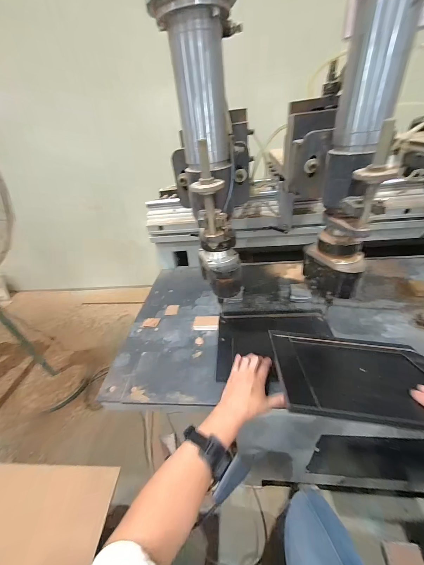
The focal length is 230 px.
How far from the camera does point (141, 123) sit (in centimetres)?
154.2

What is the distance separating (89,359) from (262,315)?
1.37 meters

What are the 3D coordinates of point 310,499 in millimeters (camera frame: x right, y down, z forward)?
(227, 496, 525)

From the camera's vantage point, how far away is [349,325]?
608mm

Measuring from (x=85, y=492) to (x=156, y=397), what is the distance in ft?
0.70

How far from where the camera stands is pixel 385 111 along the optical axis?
13.46 inches

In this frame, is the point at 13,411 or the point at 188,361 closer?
the point at 188,361

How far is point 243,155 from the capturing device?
0.45 m

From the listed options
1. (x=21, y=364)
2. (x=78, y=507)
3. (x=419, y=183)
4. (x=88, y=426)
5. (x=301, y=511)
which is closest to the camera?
(x=78, y=507)

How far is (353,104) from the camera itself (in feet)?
1.17

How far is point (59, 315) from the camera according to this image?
1.88 m

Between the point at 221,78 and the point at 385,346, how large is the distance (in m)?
0.58

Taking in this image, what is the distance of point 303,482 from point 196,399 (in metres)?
0.69

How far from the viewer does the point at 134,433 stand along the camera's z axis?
1.20 m

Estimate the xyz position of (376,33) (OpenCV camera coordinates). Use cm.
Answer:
(21.9, -33.3, 30.6)

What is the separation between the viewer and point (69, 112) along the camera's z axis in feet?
4.32

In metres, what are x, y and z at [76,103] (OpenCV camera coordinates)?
(-0.754, -0.998, 1.280)

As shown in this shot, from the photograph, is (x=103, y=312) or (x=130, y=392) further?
(x=103, y=312)

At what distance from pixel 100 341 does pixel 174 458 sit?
1.49 m

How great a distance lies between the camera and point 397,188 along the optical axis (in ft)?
2.35

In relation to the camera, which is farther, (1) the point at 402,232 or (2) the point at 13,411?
(2) the point at 13,411

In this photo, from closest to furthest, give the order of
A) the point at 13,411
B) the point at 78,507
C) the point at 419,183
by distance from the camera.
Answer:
the point at 78,507 < the point at 419,183 < the point at 13,411

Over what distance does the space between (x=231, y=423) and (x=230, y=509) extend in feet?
2.45
